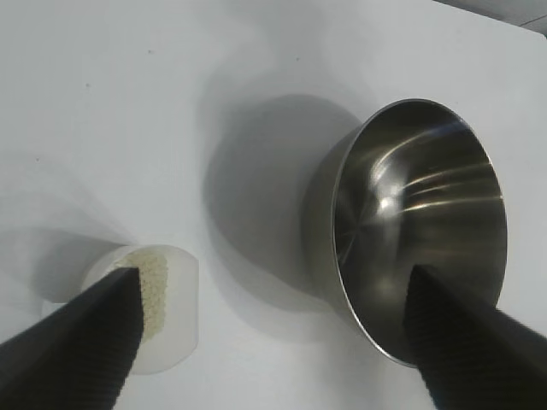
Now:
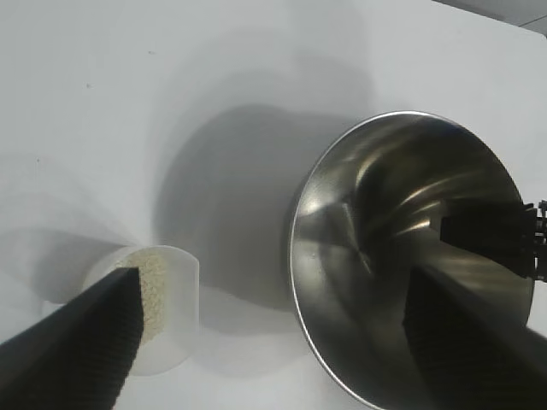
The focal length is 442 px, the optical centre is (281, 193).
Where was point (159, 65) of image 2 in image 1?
[159, 64]
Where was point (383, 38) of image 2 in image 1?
[383, 38]
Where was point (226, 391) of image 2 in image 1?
[227, 391]
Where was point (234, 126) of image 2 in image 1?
[234, 125]
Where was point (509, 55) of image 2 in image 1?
[510, 54]
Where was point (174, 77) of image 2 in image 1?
[174, 76]
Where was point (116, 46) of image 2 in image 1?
[116, 45]
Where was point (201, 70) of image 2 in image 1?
[201, 69]
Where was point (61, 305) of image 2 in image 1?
[61, 304]
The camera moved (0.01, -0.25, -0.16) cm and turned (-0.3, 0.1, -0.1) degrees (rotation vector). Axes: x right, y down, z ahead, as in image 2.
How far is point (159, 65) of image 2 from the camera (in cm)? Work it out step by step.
Match in image 1: (159, 64)
Lens distortion: small
Without the rotation = (159, 64) rotated by (0.3, -0.1, 0.1) degrees = (158, 61)
Parallax in y = 61 − 65 = -4 px, too small to triangulate
Depth ≈ 36.6 cm
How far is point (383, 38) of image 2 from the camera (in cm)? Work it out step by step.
Match in image 1: (383, 38)
Lens distortion: small
Without the rotation = (383, 38) rotated by (0.3, -0.1, 0.1) degrees = (383, 36)
Parallax in y = 36 − 38 = -2 px, too small to triangulate
Depth ≈ 50.8 cm
